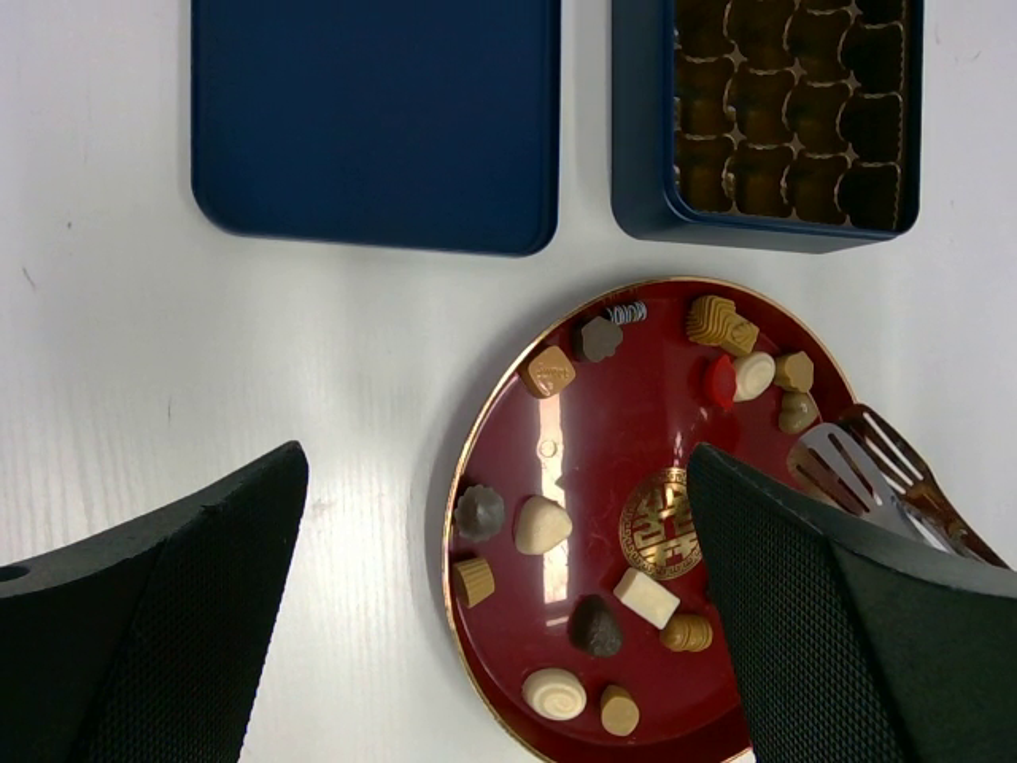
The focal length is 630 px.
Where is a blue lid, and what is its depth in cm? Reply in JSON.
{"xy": [393, 123], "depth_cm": 32.8}
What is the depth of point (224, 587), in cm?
10.5
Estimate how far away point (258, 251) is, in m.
0.307
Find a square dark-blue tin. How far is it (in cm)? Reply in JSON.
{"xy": [768, 118], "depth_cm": 35.5}
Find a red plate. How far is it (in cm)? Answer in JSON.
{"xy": [606, 445], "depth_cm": 37.2}
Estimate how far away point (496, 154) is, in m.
0.348
